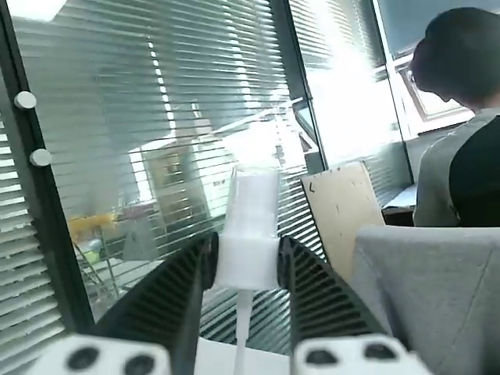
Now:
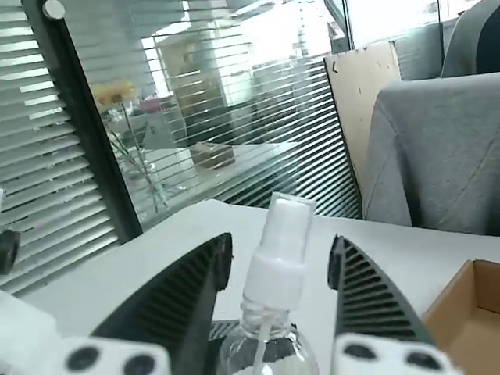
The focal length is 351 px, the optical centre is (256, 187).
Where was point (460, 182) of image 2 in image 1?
[449, 330]
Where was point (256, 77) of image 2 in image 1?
hidden
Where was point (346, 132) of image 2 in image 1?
[327, 248]
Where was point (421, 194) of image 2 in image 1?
[411, 339]
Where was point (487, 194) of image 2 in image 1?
[478, 343]
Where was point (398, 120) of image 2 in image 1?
[378, 265]
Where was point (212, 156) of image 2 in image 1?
hidden
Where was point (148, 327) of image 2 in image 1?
on the gripper
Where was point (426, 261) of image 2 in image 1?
out of view
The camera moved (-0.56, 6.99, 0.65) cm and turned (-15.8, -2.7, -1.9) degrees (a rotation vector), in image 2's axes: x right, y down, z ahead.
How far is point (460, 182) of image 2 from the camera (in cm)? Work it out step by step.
Match in image 1: (449, 330)
Lens distortion: small
Without the rotation = (449, 330) rotated by (15.8, 2.7, 1.9) degrees = (453, 234)
Disparity in y = 234 − 182 = 52 px
Pixels from centre = 234 − 187 = 47 px
Depth = (focal length × move down − pixels from centre × move ahead) ÷ disparity = (351 × 6.99 − 47 × 0.65) ÷ 52 = (2453.49 − 30.55) ÷ 52 = 2422.94 ÷ 52 = 46.6 cm
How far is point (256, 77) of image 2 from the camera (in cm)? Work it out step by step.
Match in image 1: hidden, so can't triangulate
Depth by eye ≈ 105.7 cm
